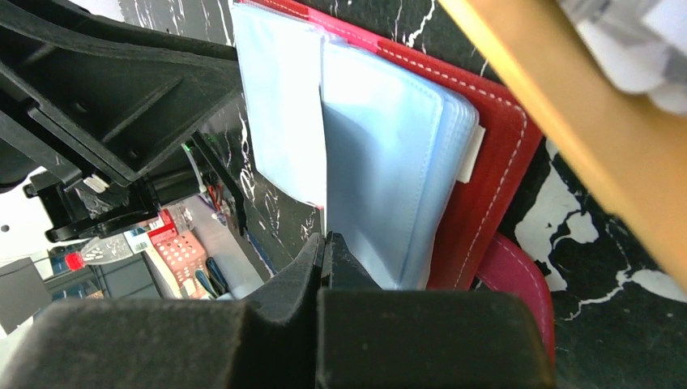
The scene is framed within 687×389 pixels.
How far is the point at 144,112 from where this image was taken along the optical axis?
0.17 m

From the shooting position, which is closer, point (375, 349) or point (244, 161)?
point (375, 349)

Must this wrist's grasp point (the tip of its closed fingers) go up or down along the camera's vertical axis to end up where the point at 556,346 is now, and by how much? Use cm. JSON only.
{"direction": "down", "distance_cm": 2.8}

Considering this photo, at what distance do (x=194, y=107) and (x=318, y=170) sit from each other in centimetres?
7.6

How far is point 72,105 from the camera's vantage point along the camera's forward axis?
155 millimetres

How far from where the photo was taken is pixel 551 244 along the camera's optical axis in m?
0.10

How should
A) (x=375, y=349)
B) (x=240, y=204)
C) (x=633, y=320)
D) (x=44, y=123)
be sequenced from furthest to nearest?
(x=240, y=204), (x=44, y=123), (x=633, y=320), (x=375, y=349)

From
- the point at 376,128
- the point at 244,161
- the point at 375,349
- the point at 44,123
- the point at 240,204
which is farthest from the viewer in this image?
the point at 240,204

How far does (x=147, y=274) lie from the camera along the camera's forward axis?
7.679ft

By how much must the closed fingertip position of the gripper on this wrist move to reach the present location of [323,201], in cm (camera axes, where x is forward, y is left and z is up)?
(2.4, 0.2, 1.6)

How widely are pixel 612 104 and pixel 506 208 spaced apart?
0.193 ft

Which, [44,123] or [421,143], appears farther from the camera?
[44,123]

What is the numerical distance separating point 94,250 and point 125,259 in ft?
6.68

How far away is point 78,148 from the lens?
0.16 meters

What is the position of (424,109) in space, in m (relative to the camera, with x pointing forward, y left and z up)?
(0.103, -0.024, 0.026)

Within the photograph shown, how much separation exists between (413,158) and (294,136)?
77 millimetres

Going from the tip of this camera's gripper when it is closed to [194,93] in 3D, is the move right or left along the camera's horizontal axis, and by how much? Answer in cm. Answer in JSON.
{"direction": "left", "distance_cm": 6.9}

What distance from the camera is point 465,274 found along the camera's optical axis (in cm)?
12.2

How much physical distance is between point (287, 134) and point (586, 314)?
0.14 meters

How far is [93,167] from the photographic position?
168 mm

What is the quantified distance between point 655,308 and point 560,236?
0.080ft

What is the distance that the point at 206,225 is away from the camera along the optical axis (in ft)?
1.95

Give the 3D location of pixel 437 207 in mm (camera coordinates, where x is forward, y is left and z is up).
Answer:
(114, -30, -3)

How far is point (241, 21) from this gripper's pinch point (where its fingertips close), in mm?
107

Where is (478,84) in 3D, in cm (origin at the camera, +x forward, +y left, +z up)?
(9.3, -3.6, 3.0)

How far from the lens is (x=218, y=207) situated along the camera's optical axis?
1.358 feet

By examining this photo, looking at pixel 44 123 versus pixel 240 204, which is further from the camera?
pixel 240 204
